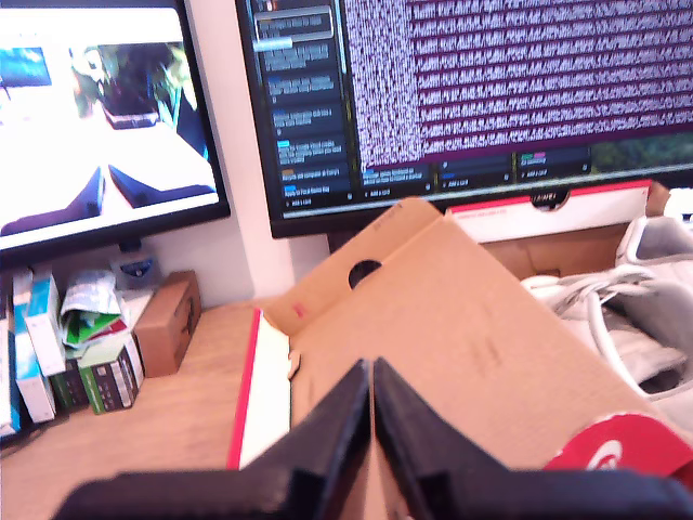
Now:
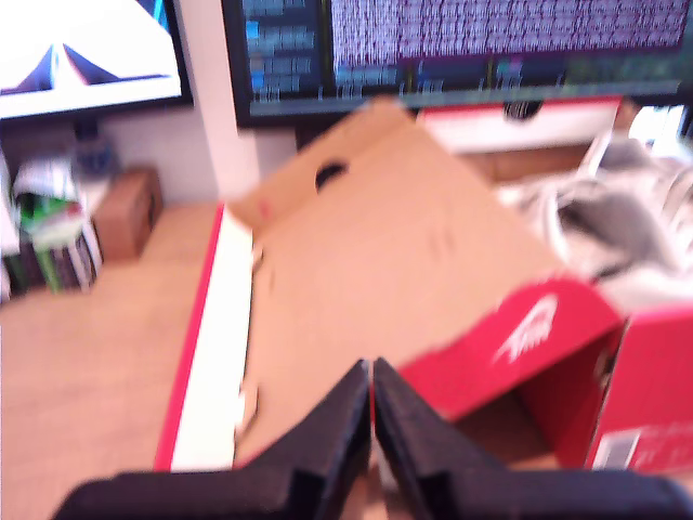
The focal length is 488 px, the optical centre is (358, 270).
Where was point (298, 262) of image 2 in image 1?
[336, 368]
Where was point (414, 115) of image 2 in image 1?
[442, 208]
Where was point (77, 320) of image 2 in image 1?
[117, 437]
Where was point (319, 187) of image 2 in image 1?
[353, 286]
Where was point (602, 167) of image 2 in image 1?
[641, 253]
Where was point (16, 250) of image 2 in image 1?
[62, 368]
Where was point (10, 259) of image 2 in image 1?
[55, 377]
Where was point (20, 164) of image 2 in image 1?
[68, 283]
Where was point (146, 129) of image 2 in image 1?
[186, 236]
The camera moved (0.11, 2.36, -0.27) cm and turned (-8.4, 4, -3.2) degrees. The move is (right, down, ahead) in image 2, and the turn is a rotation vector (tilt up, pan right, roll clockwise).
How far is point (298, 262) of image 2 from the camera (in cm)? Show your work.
Match in image 1: (336, 368)
Lens distortion: small
Without the rotation = (336, 368) rotated by (8.4, -4, 3.2) degrees = (299, 293)
Parallax in y = 293 - 262 = 31 px
Pixels from centre = 293 - 270 = 23 px
Depth = (focal length * move down - pixels from centre * move ahead) / parallax = (488 * 2.36 - 23 * (-0.27)) / 31 = (1151.68 - (-6.21)) / 31 = 1157.89 / 31 = 37.4 cm
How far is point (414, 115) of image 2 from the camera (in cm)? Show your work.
Match in image 1: (442, 208)
Lens distortion: small
Without the rotation = (442, 208) rotated by (8.4, -4, 3.2) degrees = (415, 138)
Parallax in y = 138 - 115 = 23 px
Pixels from centre = 138 - 270 = -132 px
Depth = (focal length * move down - pixels from centre * move ahead) / parallax = (488 * 2.36 - (-132) * (-0.27)) / 23 = (1151.68 - 35.64) / 23 = 1116.04 / 23 = 48.5 cm
